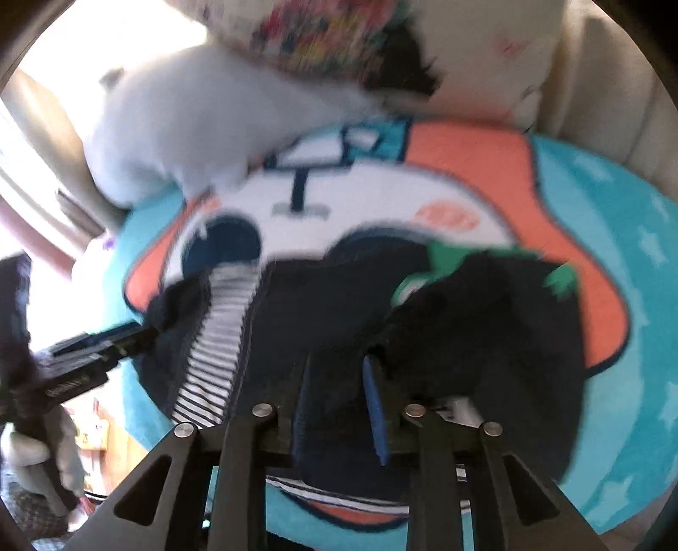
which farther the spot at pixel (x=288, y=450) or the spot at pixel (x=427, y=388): the spot at pixel (x=427, y=388)
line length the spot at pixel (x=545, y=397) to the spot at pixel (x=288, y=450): 13 cm
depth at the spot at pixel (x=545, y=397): 10 cm
